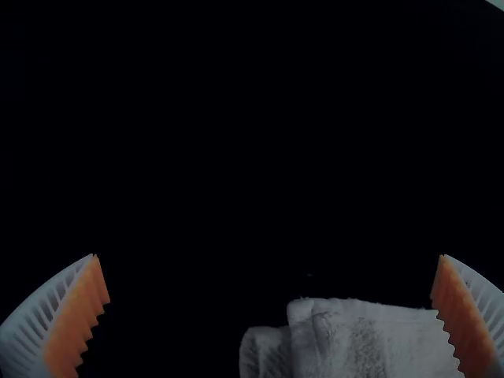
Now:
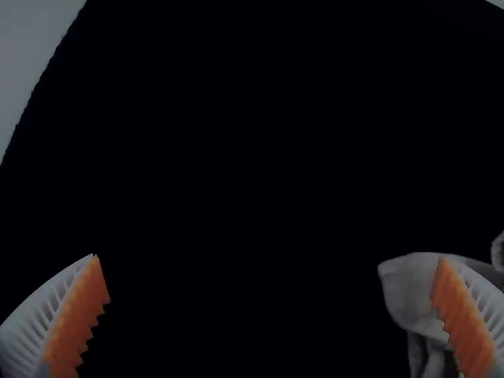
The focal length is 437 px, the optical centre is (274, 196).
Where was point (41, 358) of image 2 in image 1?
on the gripper
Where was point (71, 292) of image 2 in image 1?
on the gripper
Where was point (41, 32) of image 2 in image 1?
out of view
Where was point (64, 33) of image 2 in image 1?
out of view
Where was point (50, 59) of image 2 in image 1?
out of view
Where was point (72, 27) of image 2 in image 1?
out of view
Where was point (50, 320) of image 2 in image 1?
on the gripper
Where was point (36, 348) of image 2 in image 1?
on the gripper
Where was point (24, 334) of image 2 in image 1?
on the gripper
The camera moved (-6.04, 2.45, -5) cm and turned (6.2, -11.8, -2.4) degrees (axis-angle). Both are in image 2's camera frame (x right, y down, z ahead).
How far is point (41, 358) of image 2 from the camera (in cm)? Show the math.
Same point in image 1: it moves with the camera, so can't triangulate
Depth by eye ≈ 7.3 cm
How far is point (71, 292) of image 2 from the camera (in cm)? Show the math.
Same point in image 1: it moves with the camera, so can't triangulate
Depth by eye ≈ 9.3 cm
